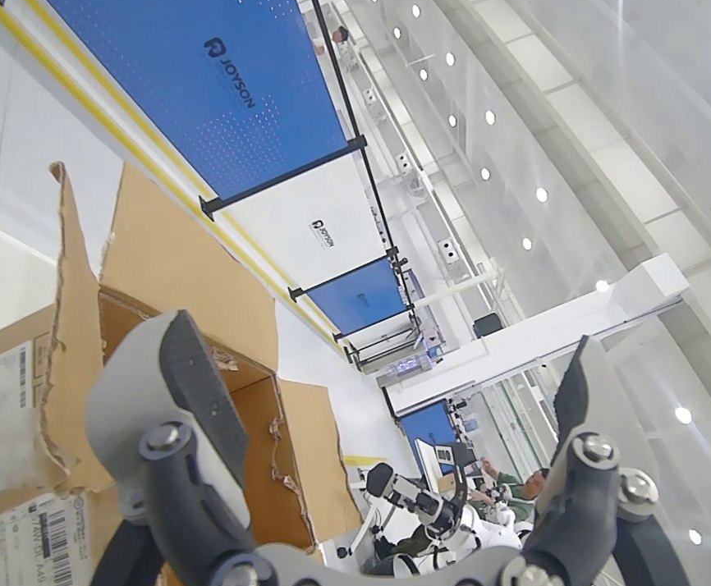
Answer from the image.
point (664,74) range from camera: 4.98 metres
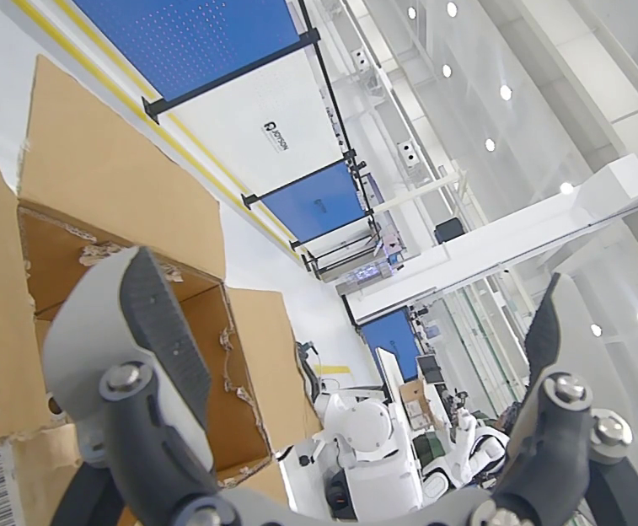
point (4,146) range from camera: 1.37 metres
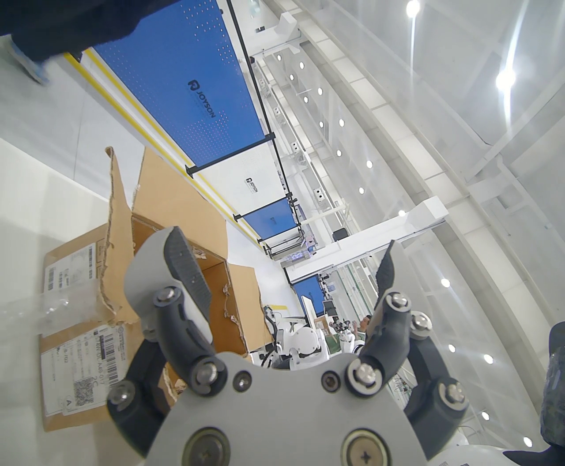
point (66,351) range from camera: 0.23 metres
